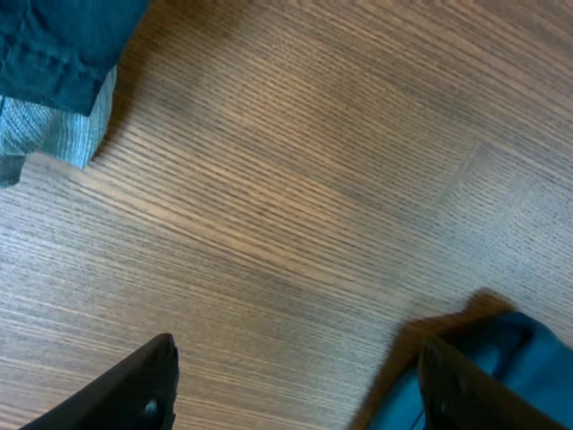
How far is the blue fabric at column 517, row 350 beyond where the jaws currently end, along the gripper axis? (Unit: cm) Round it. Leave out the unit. 9
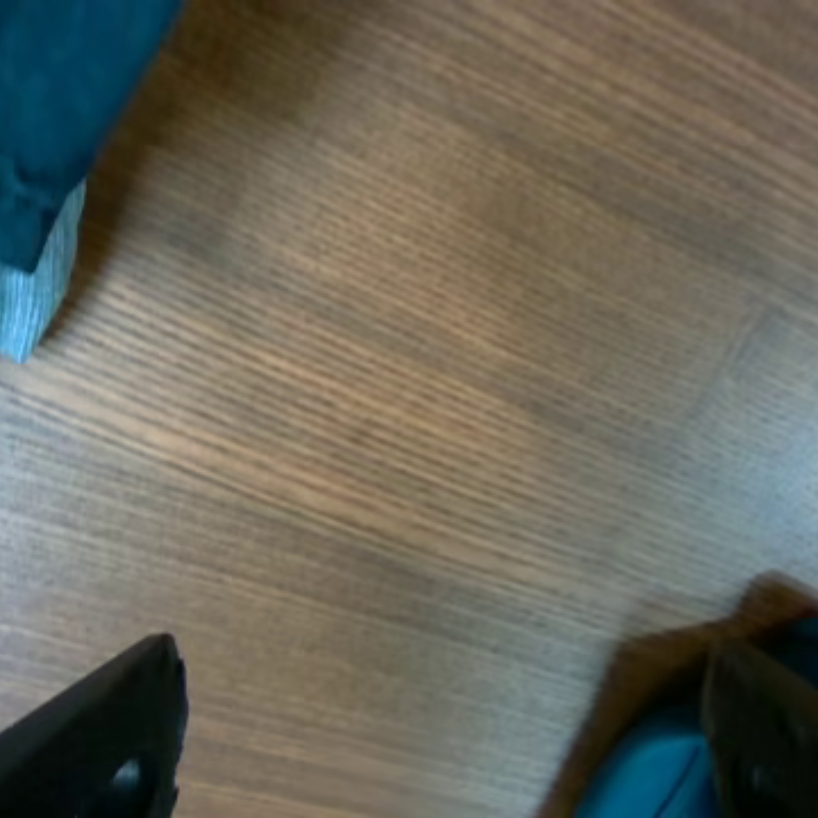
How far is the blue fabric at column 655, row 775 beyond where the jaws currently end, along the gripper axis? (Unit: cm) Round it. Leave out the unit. 8
